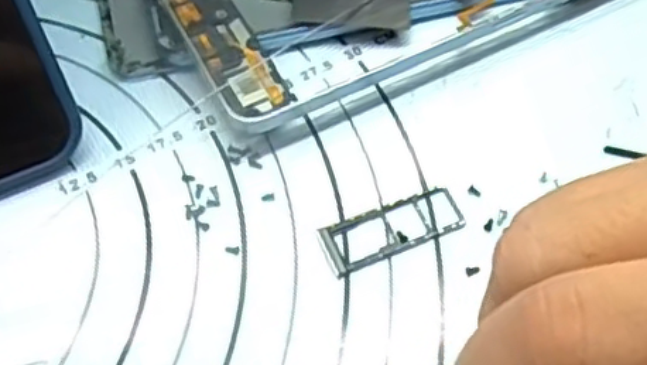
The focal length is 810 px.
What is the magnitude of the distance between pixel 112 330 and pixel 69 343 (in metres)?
0.010

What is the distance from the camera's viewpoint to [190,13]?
259 millimetres

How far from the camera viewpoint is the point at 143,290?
0.722 feet

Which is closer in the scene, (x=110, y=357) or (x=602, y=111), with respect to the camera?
(x=110, y=357)

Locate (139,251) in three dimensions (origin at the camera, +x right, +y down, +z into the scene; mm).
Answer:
(-49, 18, 226)

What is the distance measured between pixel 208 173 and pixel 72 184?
38 millimetres

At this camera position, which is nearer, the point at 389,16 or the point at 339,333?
the point at 339,333

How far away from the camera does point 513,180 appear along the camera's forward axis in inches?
9.10

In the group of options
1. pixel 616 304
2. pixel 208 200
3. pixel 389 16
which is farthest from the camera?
pixel 389 16

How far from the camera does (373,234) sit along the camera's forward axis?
0.225 metres

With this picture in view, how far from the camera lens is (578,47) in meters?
0.260

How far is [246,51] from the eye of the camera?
252mm

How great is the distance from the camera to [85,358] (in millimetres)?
209

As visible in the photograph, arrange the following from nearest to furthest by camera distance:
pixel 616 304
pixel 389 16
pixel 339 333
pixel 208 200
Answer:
pixel 616 304
pixel 339 333
pixel 208 200
pixel 389 16

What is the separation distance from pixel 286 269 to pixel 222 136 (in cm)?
4.9

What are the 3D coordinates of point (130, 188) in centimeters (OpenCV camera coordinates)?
(-5.4, 0.2, 23.7)

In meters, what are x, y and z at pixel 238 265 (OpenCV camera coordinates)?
(-0.022, 0.022, 0.222)

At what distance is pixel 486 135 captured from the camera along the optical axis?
0.241 m

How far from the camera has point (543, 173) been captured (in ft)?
0.759

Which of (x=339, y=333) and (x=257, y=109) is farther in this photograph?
(x=257, y=109)

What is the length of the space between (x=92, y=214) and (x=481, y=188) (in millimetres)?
109

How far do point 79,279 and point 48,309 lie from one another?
0.011 m

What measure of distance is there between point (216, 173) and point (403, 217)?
55 millimetres
